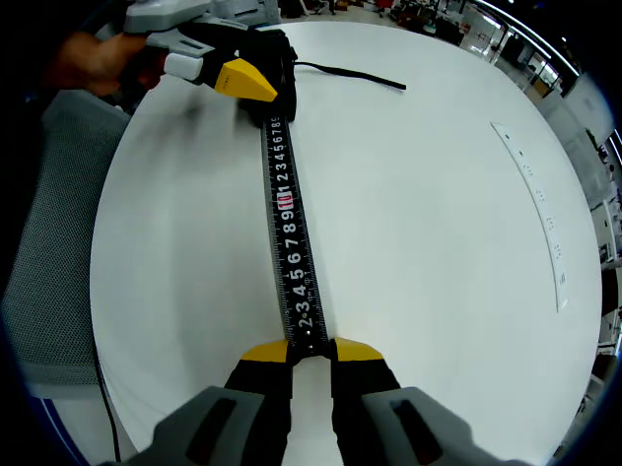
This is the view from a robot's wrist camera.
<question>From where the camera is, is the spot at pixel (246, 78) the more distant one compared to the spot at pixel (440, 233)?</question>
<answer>No.</answer>
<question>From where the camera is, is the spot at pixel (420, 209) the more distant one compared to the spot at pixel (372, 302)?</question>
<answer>Yes.</answer>
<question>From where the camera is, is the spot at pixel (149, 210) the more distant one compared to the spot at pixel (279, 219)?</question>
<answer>Yes.</answer>
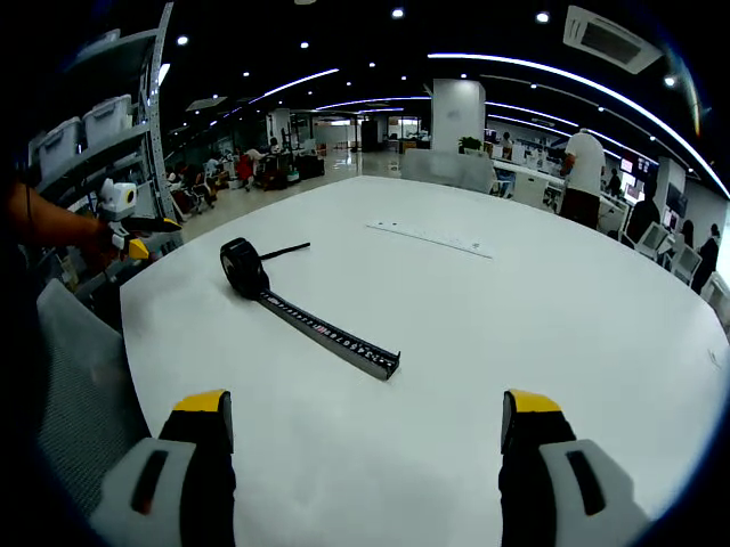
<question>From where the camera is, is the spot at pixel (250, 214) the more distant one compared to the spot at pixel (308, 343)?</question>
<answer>Yes.</answer>
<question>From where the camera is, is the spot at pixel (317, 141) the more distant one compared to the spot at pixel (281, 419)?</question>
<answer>Yes.</answer>
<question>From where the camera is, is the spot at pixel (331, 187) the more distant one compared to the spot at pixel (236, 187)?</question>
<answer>No.</answer>
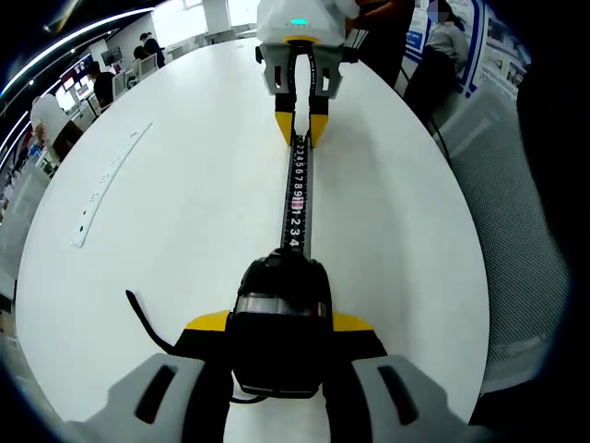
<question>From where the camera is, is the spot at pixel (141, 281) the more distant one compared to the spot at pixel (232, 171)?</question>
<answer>No.</answer>
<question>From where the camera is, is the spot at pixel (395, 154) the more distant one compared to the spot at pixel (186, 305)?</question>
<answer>Yes.</answer>
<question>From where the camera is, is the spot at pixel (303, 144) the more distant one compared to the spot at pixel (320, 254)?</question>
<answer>Yes.</answer>
